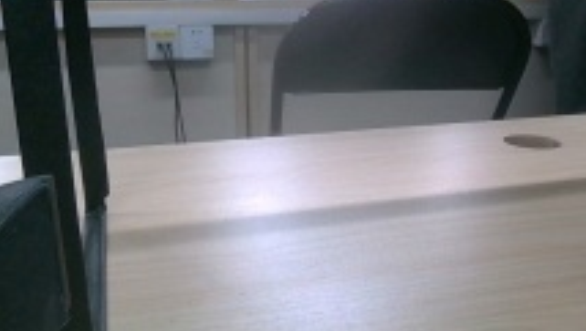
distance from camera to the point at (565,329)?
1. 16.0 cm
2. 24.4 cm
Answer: 2. 24.4 cm
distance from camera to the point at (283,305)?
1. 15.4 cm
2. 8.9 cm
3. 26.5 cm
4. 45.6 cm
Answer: 3. 26.5 cm
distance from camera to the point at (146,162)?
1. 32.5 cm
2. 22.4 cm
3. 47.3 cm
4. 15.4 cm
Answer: 3. 47.3 cm
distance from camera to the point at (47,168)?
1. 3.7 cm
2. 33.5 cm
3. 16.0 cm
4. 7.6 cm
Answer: 3. 16.0 cm
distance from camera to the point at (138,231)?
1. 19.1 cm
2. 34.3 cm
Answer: 2. 34.3 cm
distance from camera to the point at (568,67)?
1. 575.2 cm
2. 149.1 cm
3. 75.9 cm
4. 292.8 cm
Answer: 2. 149.1 cm
